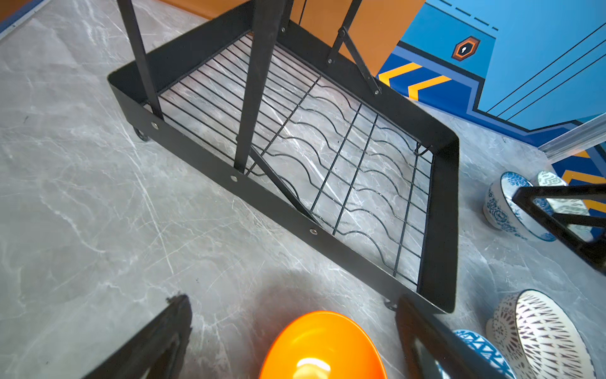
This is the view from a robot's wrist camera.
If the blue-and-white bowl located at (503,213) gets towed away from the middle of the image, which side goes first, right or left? right
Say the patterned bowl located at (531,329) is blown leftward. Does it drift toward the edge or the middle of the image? the middle
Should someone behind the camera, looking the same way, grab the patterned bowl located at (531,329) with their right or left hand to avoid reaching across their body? right
